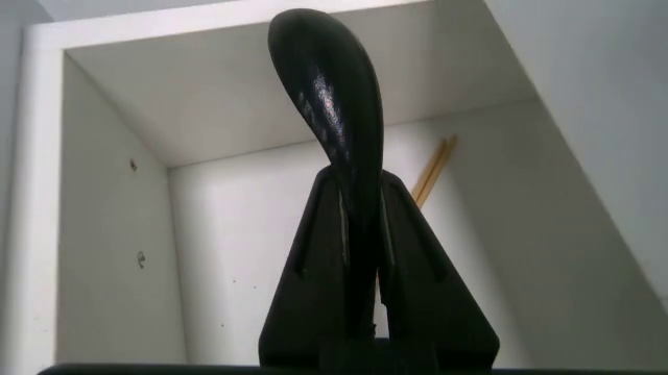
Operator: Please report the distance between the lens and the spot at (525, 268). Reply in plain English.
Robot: The camera is 27.5 centimeters from the spot at (525, 268).
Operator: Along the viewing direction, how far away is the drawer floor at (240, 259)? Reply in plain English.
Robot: Around 26.6 centimeters.
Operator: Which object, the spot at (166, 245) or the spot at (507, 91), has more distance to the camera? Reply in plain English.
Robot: The spot at (507, 91) is further.
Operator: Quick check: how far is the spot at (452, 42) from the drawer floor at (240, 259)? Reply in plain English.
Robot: Around 21.9 centimeters.
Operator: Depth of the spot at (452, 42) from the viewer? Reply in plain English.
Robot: Depth: 22.2 centimeters.
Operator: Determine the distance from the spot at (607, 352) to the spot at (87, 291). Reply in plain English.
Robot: I'd say 34.1 centimeters.
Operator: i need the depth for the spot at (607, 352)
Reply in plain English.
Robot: Maybe 25.4 centimeters.
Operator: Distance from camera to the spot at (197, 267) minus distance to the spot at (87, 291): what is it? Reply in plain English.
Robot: The gap is 11.0 centimeters.
